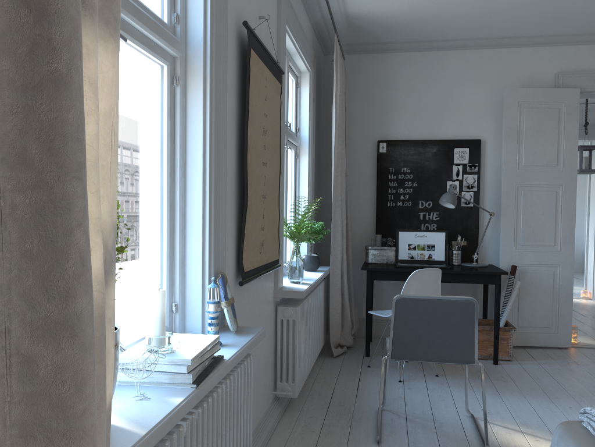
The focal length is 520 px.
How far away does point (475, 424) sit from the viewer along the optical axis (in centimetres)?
292

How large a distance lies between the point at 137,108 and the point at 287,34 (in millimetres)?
1961

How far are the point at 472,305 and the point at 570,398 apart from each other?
4.78 feet

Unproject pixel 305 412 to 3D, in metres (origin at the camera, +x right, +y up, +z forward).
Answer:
(0.05, -1.09, 3.12)

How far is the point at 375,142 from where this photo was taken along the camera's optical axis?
4996mm

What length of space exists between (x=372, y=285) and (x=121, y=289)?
139 inches

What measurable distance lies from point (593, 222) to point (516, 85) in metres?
3.78

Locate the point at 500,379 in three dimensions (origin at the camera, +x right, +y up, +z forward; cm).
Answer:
(150, -108, 381)

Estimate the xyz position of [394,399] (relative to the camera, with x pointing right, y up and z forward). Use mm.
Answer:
(630, -1084, 3358)

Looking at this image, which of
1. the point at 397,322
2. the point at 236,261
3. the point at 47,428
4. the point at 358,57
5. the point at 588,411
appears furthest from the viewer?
the point at 358,57

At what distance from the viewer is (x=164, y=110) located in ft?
5.87

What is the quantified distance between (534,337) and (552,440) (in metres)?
3.24

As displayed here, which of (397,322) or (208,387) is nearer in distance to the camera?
(208,387)

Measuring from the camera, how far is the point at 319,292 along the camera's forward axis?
12.9ft

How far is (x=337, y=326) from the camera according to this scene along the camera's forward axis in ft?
14.3

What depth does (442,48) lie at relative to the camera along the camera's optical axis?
482cm

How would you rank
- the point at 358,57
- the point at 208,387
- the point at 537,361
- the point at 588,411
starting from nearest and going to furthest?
the point at 208,387 < the point at 588,411 < the point at 537,361 < the point at 358,57

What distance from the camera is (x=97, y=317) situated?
705 mm

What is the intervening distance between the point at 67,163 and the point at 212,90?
135cm

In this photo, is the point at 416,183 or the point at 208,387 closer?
the point at 208,387

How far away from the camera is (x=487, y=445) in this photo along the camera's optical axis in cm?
259

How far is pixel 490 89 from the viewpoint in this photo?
15.7 feet

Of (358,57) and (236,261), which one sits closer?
(236,261)
